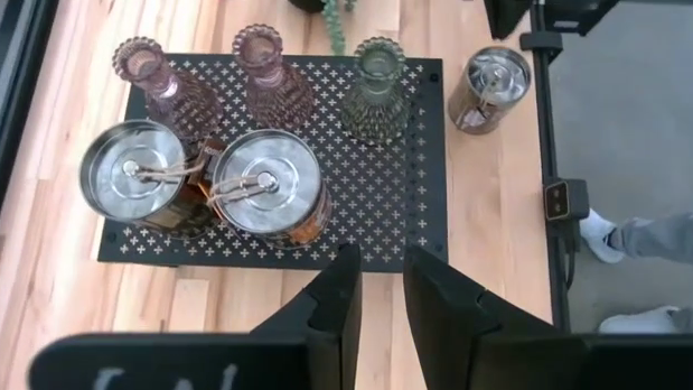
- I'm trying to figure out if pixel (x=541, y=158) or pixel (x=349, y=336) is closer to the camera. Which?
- Pixel (x=349, y=336).
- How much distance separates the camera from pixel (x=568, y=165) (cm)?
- About 129.9 centimeters.
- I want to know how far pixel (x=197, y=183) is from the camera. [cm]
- About 26.5 centimeters.
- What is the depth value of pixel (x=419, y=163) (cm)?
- About 34.8 centimeters.
